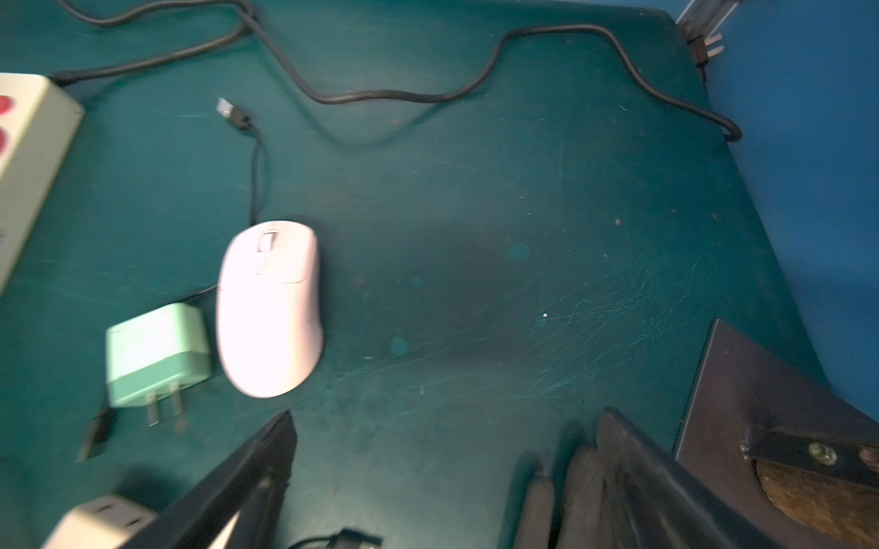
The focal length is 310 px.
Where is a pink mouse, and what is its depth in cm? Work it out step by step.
Pixel: (270, 308)
Opposite edges: (264, 222), (272, 396)
Size in the image = sqrt((272 - 264)**2 + (396 - 222)**2) = 174 px
Real size ~ 11.3 cm
Distance from the camera = focal length * real size / size in the image = 310 * 11.3 / 174 = 20.1 cm
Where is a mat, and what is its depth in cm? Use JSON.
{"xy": [476, 214], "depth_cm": 27.4}
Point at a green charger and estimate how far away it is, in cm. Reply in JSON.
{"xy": [156, 352], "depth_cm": 18.8}
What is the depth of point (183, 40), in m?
0.310
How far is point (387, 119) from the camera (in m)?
0.301
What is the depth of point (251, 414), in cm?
20.4
